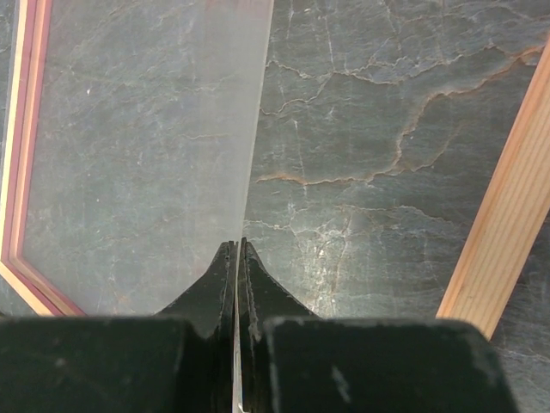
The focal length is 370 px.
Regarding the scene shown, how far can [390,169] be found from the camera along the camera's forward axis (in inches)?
7.26

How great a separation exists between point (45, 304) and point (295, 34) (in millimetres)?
327

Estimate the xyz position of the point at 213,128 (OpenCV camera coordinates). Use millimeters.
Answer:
(-41, -51, 241)

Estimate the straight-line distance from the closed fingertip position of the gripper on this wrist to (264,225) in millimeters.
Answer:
75

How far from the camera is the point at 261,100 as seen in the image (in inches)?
8.68

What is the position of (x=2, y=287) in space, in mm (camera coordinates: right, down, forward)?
(-338, 101, 428)

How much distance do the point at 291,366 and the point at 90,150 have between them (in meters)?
0.334

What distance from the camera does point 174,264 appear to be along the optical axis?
265 millimetres

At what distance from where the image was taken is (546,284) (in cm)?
15.5

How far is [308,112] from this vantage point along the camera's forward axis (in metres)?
0.205

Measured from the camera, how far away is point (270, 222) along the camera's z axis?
0.723ft

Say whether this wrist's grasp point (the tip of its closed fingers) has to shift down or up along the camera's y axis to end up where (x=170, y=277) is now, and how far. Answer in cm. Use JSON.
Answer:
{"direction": "down", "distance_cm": 3.5}

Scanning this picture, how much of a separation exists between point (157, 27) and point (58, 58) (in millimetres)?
143

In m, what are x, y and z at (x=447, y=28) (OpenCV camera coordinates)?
(0.075, -0.078, 0.170)

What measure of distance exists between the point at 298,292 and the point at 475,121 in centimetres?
12.0

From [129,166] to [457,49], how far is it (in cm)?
23.2

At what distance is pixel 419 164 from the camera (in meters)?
0.178

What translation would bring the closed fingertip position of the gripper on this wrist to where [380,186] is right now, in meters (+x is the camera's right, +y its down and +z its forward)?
(0.066, -0.027, 0.039)

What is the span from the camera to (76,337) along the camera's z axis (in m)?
0.031

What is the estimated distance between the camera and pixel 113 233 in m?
0.301

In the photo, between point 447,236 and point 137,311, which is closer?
point 447,236

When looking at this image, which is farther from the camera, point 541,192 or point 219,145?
point 219,145

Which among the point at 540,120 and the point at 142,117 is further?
the point at 142,117

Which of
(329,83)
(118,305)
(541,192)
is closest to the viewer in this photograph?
(541,192)

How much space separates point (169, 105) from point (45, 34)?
0.656ft

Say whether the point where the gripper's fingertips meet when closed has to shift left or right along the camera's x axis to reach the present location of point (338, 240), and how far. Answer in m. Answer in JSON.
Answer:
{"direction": "right", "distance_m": 0.048}

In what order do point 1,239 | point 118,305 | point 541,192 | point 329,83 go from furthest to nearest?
point 1,239 → point 118,305 → point 329,83 → point 541,192
